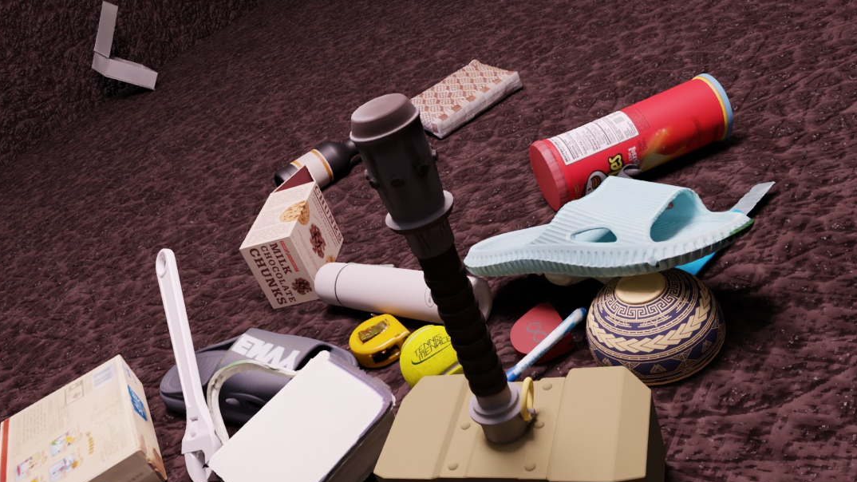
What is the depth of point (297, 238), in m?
0.942
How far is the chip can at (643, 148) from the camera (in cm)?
85.4
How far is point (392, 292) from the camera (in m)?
0.780
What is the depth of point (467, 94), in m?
1.208
